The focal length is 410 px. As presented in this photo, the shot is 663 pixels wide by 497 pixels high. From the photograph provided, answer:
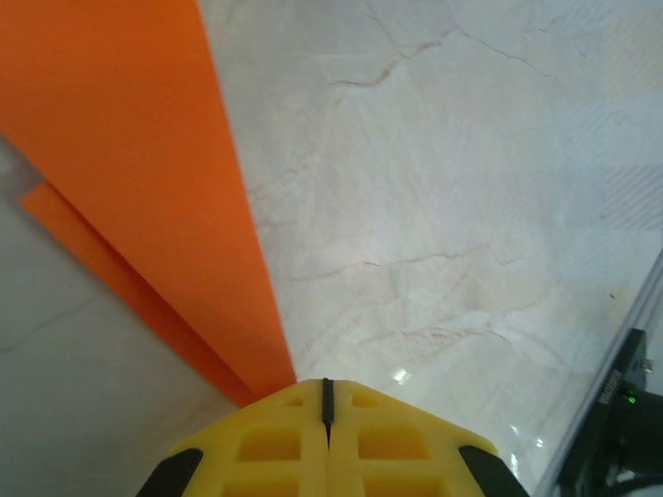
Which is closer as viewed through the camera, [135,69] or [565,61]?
[135,69]

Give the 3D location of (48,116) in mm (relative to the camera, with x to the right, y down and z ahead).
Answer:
(-44, -21, 64)

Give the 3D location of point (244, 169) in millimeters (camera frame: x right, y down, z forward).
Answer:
(-18, -18, 91)

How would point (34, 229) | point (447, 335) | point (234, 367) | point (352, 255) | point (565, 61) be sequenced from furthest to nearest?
point (565, 61), point (447, 335), point (352, 255), point (234, 367), point (34, 229)

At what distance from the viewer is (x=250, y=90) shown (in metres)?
0.091

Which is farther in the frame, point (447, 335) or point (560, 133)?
point (560, 133)

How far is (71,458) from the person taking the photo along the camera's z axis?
2.84 inches

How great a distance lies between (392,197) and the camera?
0.417ft

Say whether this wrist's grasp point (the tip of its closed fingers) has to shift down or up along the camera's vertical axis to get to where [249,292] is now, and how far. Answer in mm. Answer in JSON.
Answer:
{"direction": "up", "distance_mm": 26}

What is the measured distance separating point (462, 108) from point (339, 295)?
8.9 cm

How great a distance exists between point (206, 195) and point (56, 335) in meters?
0.036

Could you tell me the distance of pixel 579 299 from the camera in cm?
26.4

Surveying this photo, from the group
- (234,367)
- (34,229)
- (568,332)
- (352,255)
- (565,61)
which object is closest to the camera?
(34,229)

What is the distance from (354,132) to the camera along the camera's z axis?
0.374ft

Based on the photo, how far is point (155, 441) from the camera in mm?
82

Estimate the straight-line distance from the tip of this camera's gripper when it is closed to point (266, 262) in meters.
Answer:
0.036

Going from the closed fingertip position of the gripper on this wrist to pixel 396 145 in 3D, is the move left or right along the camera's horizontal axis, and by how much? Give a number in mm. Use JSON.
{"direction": "right", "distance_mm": 21}

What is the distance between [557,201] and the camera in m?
0.225

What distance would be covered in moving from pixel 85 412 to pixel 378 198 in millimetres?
90

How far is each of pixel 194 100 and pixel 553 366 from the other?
0.250m

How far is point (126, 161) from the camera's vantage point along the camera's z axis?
0.234ft

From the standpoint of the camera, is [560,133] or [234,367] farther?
[560,133]

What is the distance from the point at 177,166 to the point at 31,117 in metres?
0.023

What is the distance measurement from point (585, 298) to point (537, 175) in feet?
0.402

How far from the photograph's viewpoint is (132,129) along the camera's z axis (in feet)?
0.232

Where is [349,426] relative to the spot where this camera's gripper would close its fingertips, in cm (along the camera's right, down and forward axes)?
(0.3, -0.5, -2.3)

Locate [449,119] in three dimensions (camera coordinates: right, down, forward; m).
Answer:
(0.044, -0.047, 0.145)
